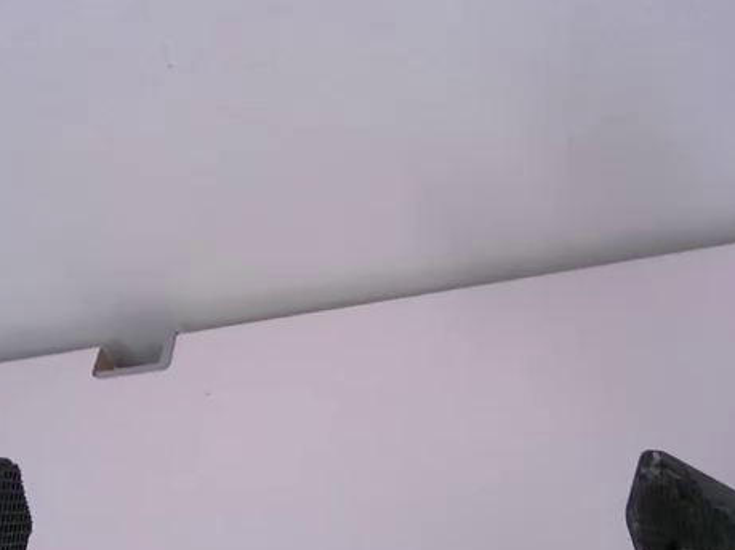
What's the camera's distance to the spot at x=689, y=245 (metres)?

I'd say 0.443 m.

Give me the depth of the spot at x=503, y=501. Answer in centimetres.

The spot at x=503, y=501 sits about 33.9 cm away.

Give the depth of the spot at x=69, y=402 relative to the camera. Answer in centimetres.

Roughly 44.8 cm from the viewpoint.

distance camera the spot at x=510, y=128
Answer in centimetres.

Maybe 37.6 cm.

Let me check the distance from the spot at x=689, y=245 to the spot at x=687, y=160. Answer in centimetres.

It's about 7.3 cm.

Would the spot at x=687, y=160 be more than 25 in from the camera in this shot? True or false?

false

